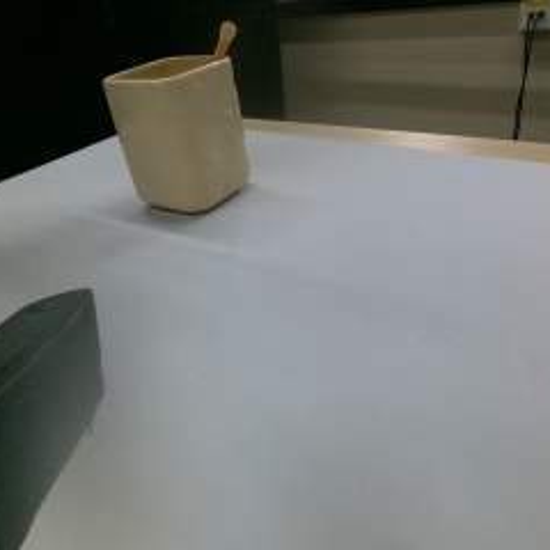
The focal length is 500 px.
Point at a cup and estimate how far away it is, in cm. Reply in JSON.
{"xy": [173, 97], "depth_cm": 35.7}
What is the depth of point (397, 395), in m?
0.222
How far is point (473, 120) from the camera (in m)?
1.480
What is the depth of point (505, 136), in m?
1.448
